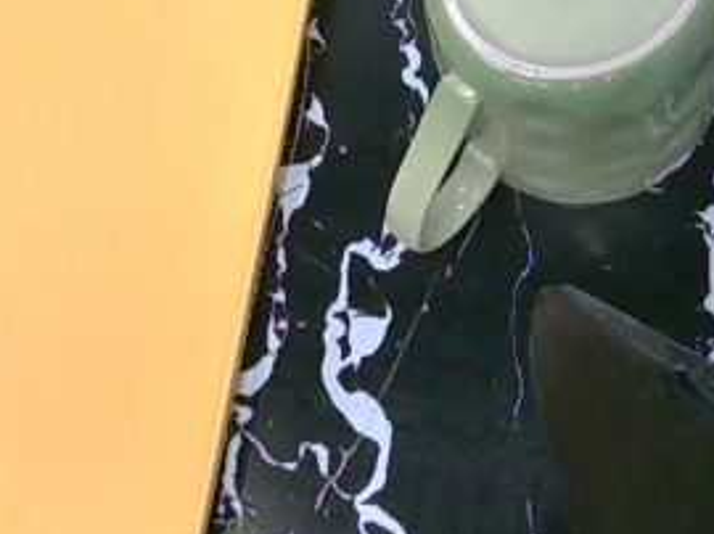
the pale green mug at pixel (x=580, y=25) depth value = 27.6 cm
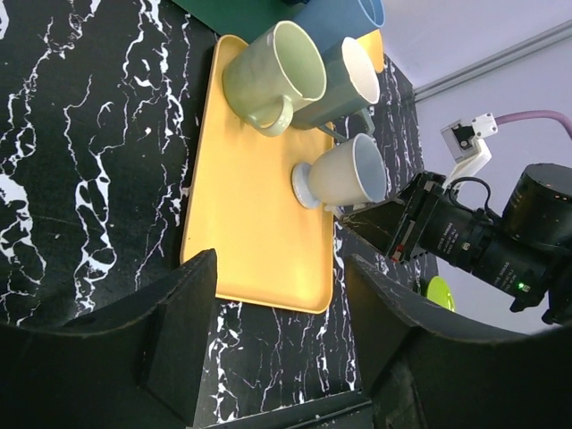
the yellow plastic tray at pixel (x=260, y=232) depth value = 39.3 cm
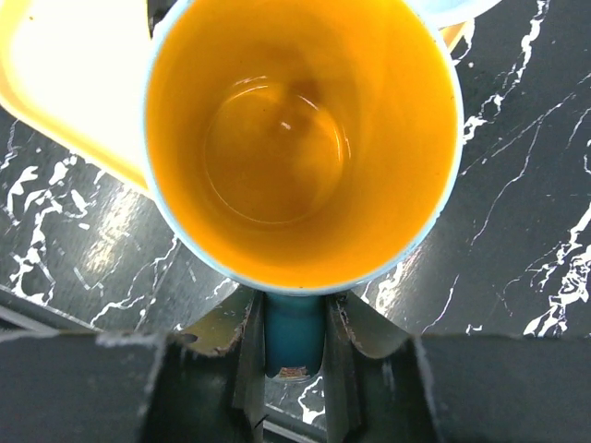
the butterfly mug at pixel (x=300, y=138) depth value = 18.2 cm
